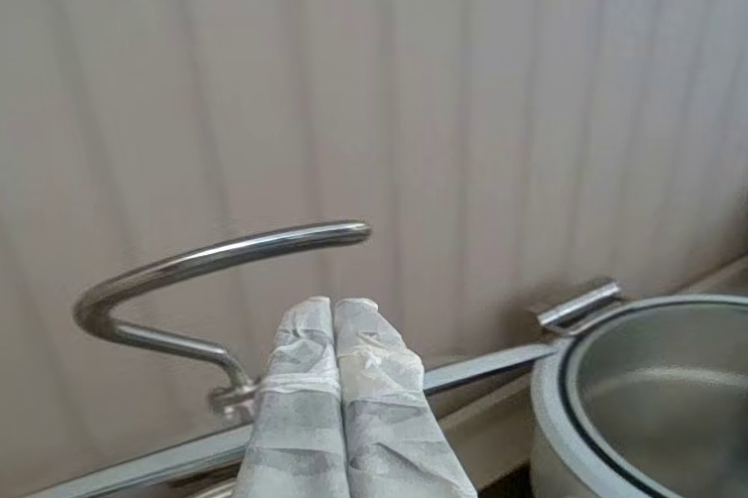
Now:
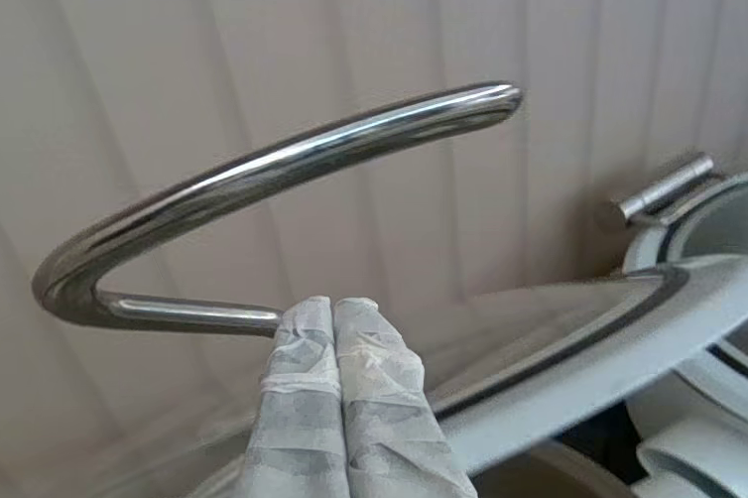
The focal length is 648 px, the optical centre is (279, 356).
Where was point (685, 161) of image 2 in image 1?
[596, 285]
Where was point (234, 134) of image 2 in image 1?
[223, 225]
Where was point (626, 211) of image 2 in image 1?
[542, 321]
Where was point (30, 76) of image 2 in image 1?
[68, 167]
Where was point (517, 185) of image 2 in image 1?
[456, 287]
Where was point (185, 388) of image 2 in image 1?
[156, 427]
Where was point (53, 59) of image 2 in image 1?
[88, 156]
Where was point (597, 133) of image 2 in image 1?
[527, 252]
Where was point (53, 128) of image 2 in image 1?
[79, 207]
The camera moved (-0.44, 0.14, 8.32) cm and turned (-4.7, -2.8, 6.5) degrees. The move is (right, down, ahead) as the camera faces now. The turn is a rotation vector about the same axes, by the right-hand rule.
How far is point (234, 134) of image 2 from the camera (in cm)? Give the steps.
In image 1: (223, 225)
Lens distortion: small
With the camera's turn undone = (223, 225) rotated by (4.7, 2.8, -6.5) degrees = (236, 175)
Parallax in y = 175 - 134 = 41 px
Pixels from centre = 175 - 356 = -181 px
Depth = (focal length × move down - pixels from centre × move ahead) / parallax = (648 × 0.14 - (-181) × 8.32) / 41 = (90.72 - (-1505.92)) / 41 = 1596.64 / 41 = 38.9 cm
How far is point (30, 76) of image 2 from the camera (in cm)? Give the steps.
In image 1: (68, 167)
Lens distortion: small
With the camera's turn undone = (68, 167) rotated by (4.7, 2.8, -6.5) degrees = (74, 135)
Parallax in y = 135 - 76 = 59 px
Pixels from centre = 135 - 356 = -221 px
Depth = (focal length × move down - pixels from centre × move ahead) / parallax = (648 × 0.14 - (-221) × 8.32) / 59 = (90.72 - (-1838.72)) / 59 = 1929.44 / 59 = 32.7 cm
